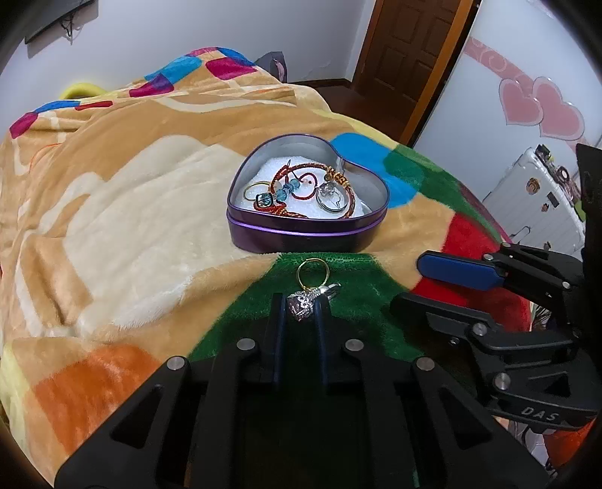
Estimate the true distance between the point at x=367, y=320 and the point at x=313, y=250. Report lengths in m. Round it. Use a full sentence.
Between the point at x=367, y=320 and the point at x=313, y=250, the distance is 0.05 meters.
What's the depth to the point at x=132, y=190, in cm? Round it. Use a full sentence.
The estimated depth of the point at x=132, y=190 from the camera is 16 centimeters.
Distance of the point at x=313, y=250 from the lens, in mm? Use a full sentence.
The distance from the camera to the point at x=313, y=250 is 133 millimeters.
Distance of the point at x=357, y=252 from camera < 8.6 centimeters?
no
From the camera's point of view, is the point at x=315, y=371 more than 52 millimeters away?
yes
